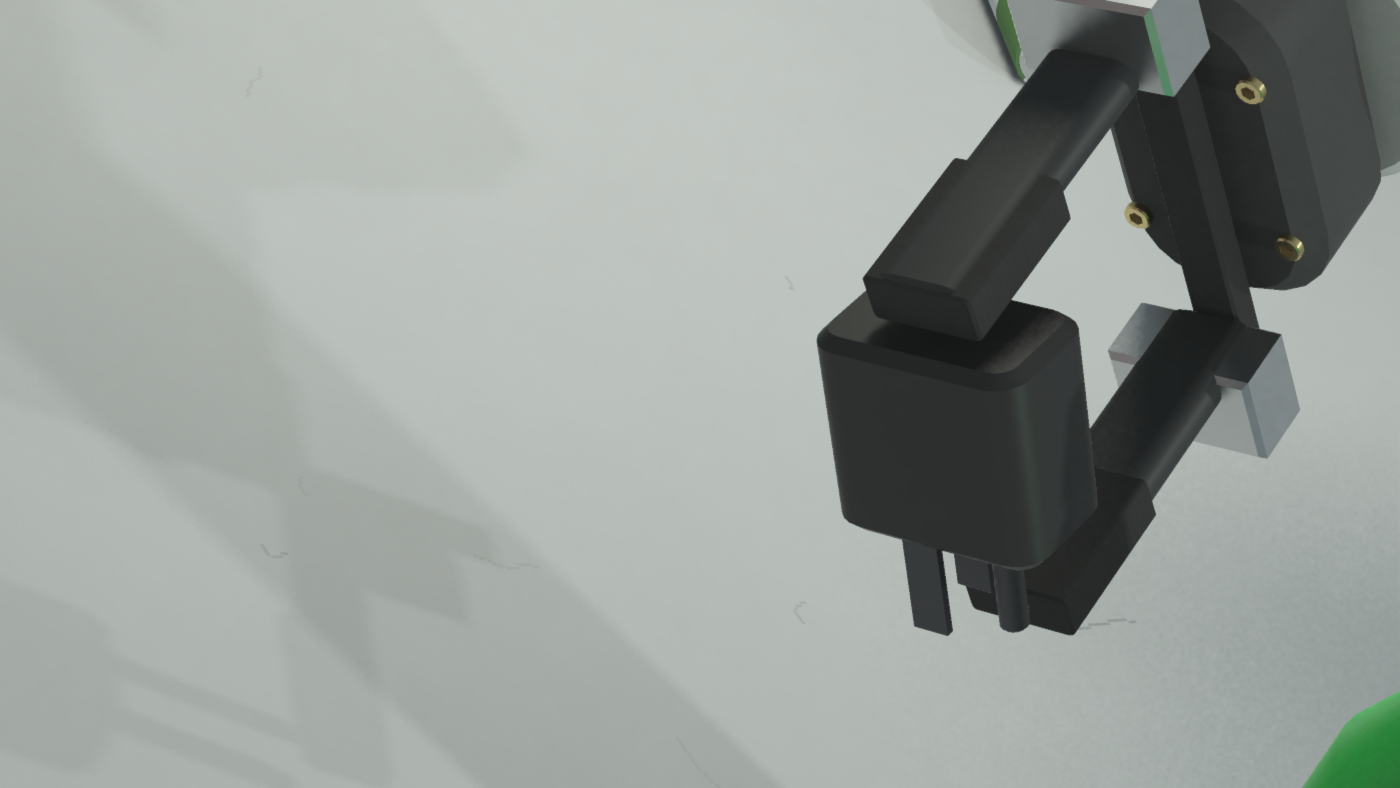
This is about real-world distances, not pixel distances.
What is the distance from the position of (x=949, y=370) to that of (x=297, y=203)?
0.229 m

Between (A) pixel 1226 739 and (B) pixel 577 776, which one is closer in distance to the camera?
(B) pixel 577 776

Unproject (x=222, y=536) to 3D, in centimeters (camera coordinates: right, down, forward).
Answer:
(-8.2, 2.4, 71.9)

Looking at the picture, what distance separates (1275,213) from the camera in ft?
2.230

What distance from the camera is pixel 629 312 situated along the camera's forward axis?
833 millimetres

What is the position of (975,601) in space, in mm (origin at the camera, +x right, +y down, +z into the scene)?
(44, 33, 669)

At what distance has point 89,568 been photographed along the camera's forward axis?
2.285 ft

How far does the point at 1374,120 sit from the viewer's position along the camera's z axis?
0.693 m

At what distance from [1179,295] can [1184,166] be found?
26.6cm

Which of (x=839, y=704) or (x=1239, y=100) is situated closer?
(x=1239, y=100)

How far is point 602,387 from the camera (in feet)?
2.647

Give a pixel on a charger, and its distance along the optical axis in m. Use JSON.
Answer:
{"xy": [961, 447], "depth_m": 0.622}

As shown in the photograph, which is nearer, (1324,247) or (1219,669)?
(1324,247)

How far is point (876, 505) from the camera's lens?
0.640 metres

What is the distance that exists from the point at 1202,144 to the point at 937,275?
75 millimetres

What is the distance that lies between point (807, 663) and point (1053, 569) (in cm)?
11.1

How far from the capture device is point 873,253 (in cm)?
89.4

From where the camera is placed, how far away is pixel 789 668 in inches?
29.90
